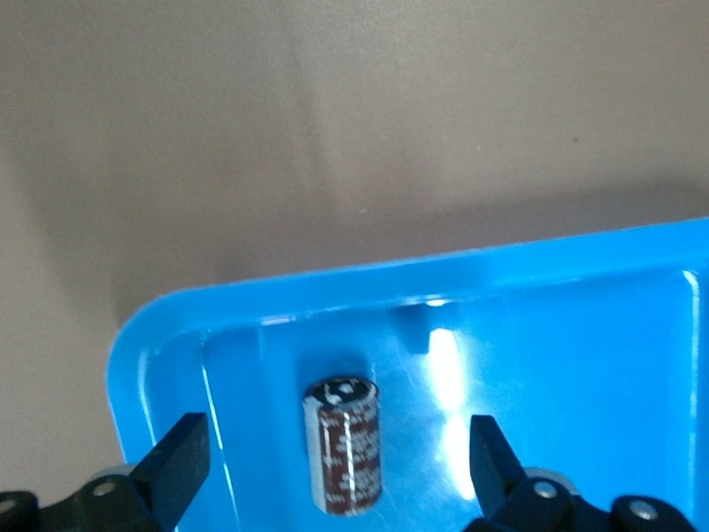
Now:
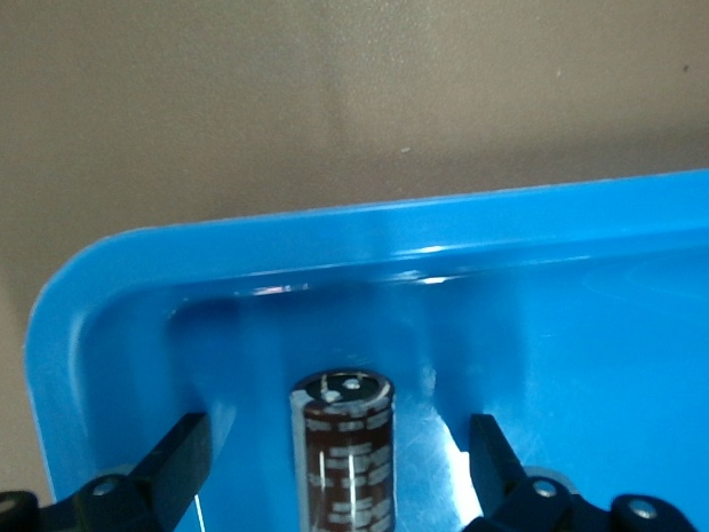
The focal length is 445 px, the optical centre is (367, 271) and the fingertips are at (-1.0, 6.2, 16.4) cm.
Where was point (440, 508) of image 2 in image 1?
[412, 477]
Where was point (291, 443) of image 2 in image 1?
[303, 434]
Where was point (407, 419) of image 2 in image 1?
[388, 412]
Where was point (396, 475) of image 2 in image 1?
[381, 452]
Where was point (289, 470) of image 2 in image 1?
[303, 454]
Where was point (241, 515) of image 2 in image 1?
[265, 488]
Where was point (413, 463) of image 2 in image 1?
[391, 444]
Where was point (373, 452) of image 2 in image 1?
[368, 436]
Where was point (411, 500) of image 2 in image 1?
[389, 471]
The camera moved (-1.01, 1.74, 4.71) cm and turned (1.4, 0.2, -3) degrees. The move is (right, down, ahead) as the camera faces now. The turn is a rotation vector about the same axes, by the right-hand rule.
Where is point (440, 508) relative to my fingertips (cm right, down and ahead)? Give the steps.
Match in image 1: (412, 477)
Lens distortion: small
With the camera's turn undone = (412, 477) rotated by (-1.4, -0.2, 3) degrees = (400, 492)
Disparity in x = 400 − 440 = -40 px
Pixels from centre = 400 − 367 = 33 px
Depth = (focal length × move right − pixels from centre × move ahead) ÷ disparity = (445 × (-1.01) − 33 × 4.71) ÷ (-40) = (-449.45 − 155.43) ÷ (-40) = -604.88 ÷ (-40) = 15.1 cm
Right of the camera = (x − centre x) × depth ÷ focal length = (440 − 367) × 15.1 ÷ 445 = 2.5 cm
Down from the camera = (y − centre y) × depth ÷ focal length = (508 − 271) × 15.1 ÷ 445 = 8.0 cm
Offset = (right, down, depth) − fingertips = (2.5, 8.0, 15.1) − (-1.0, 6.2, 16.4) = (3.5, 1.8, -1.3) cm
Between the fingers? no
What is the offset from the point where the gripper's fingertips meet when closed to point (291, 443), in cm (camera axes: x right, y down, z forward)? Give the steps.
Match in image 1: (303, 434)
Lens distortion: small
With the camera's turn undone = (303, 434) rotated by (-1.4, -0.2, 3) degrees = (292, 443)
Disparity in x = 292 − 291 = 1 px, too small to triangulate
Depth ≈ 14.7 cm
Right of the camera = (x − centre x) × depth ÷ focal length = (291 − 367) × 14.7 ÷ 445 = -2.5 cm
Down from the camera = (y − centre y) × depth ÷ focal length = (443 − 271) × 14.7 ÷ 445 = 5.7 cm
Offset = (right, down, depth) − fingertips = (-2.5, 5.7, 14.7) − (-1.0, 6.2, 16.4) = (-1.5, -0.5, -1.7) cm
Between the fingers? yes
